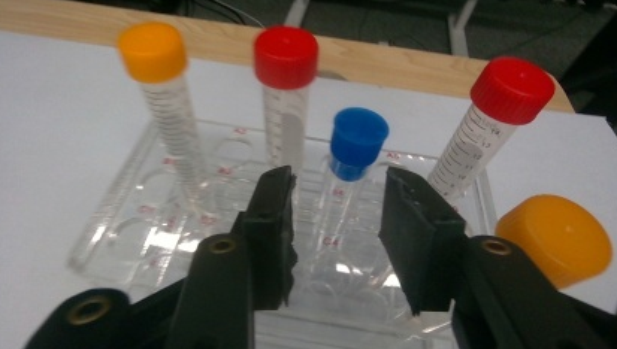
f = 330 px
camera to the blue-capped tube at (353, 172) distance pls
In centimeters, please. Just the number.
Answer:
10.1
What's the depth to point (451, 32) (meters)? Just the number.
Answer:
1.478
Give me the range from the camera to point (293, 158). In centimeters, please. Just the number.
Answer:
13.8
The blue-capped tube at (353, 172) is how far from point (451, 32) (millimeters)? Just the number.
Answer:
1651
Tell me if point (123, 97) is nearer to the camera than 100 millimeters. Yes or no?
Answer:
No
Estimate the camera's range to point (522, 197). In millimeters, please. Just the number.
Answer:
232
